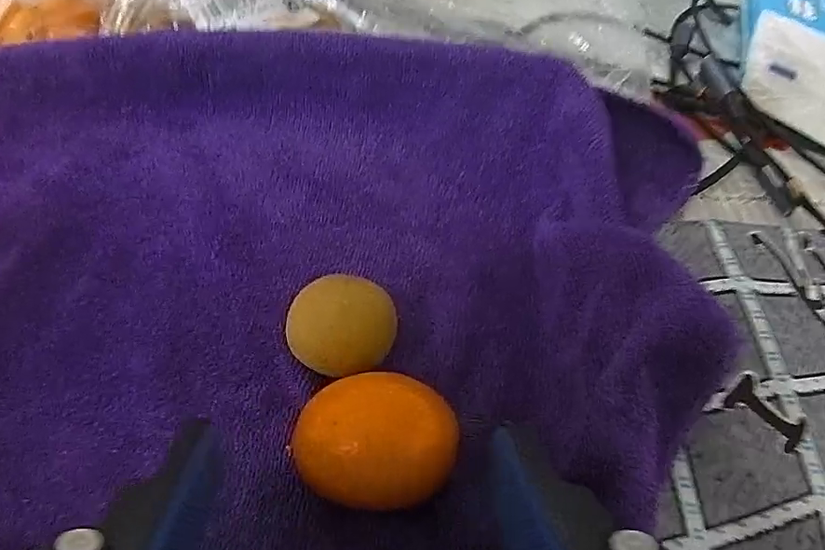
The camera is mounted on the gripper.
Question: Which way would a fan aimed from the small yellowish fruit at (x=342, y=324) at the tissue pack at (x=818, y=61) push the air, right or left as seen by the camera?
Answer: right

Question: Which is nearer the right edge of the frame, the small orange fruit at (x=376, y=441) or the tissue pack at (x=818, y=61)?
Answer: the tissue pack

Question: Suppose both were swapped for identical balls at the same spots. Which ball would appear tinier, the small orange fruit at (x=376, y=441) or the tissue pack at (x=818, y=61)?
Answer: the tissue pack

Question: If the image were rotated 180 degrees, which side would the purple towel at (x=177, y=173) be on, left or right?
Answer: right

